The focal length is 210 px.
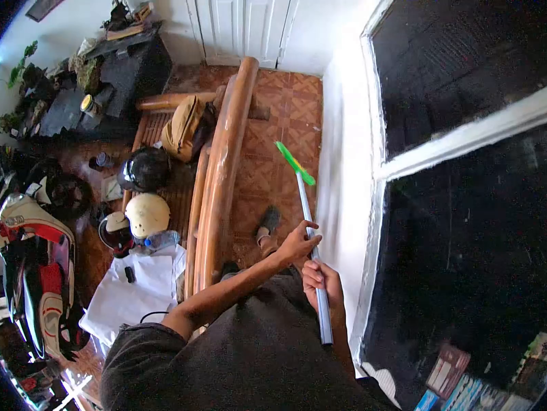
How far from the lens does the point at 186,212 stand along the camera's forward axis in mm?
1125

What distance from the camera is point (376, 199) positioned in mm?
736

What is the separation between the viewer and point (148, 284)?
41.51 inches

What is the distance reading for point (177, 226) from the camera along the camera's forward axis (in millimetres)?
1127

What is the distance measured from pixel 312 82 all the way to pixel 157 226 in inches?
62.35

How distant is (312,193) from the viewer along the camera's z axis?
1503 millimetres

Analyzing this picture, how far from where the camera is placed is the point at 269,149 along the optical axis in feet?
4.727

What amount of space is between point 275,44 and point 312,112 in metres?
0.637

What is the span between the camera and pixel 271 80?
1481 millimetres

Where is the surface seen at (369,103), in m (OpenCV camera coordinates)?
(0.429, -0.458, 0.793)

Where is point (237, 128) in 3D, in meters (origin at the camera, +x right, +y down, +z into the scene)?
(-0.152, -0.321, 0.836)

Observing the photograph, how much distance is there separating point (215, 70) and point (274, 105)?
23.30 inches

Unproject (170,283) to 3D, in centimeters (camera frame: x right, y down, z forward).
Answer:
(-60.6, 45.4, 106.5)

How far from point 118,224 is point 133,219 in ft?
0.304

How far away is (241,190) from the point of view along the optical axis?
1.369m

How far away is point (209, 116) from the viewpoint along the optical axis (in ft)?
3.259

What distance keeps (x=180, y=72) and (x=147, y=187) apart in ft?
3.455
